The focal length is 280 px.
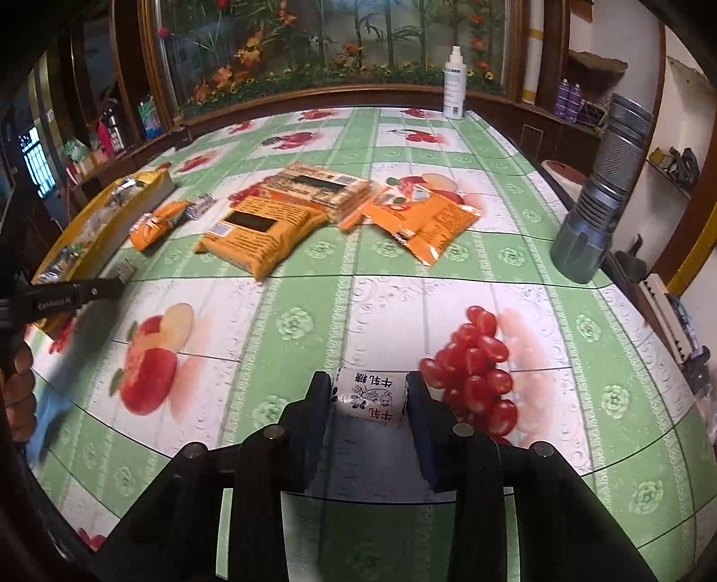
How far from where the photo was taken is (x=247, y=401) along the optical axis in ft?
0.439

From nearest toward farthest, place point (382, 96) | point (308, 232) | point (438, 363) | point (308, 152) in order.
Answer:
point (438, 363) → point (308, 232) → point (308, 152) → point (382, 96)

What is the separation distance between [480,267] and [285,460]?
6.94 inches

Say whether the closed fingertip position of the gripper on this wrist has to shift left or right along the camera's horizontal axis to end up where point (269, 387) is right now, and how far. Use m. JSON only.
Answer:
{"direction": "left", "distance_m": 0.053}

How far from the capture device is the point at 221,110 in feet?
3.177

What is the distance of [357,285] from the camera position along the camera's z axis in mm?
179

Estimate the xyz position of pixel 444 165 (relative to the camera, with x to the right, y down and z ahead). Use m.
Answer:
(0.097, -0.177, 0.299)

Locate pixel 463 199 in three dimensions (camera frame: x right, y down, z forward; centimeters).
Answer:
(9.7, -10.8, 24.7)

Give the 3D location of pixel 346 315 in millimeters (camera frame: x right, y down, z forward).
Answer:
(-12, 4, 166)

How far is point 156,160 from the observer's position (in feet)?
1.554

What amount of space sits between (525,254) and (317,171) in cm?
20.8

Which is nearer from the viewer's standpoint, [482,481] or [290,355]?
[482,481]

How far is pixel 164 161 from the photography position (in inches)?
18.37

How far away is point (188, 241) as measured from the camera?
0.746ft

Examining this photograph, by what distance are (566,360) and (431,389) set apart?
92 mm

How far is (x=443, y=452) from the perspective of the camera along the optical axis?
6.8cm

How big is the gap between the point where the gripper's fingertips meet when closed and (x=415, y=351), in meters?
0.035

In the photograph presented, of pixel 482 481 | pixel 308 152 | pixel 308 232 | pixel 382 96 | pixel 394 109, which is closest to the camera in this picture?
pixel 482 481

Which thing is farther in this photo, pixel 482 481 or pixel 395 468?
pixel 395 468

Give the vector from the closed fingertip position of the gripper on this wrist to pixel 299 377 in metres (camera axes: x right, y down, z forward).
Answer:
(-0.037, 0.001, 0.013)

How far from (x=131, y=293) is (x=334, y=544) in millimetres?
260

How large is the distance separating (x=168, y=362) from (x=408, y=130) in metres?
0.465

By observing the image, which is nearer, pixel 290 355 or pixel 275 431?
pixel 275 431

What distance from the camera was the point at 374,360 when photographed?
0.147 metres

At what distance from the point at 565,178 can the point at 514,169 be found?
0.837 metres

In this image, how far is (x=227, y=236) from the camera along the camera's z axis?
0.641ft

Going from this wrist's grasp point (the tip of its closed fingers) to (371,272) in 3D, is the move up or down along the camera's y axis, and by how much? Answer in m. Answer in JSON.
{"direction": "up", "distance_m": 0.061}
